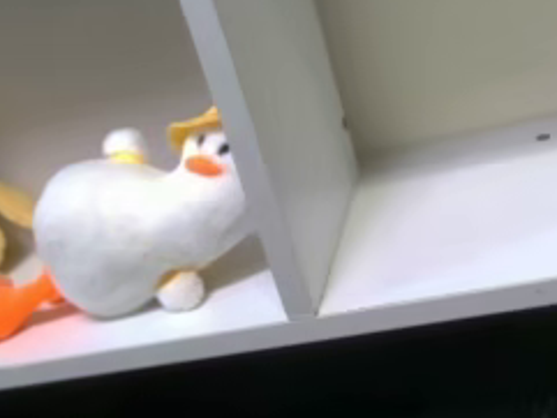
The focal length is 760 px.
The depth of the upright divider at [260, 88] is 0.311m.
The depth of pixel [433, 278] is 0.315m.
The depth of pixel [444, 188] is 0.403m.
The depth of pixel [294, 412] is 0.405m.
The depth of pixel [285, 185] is 0.319m.
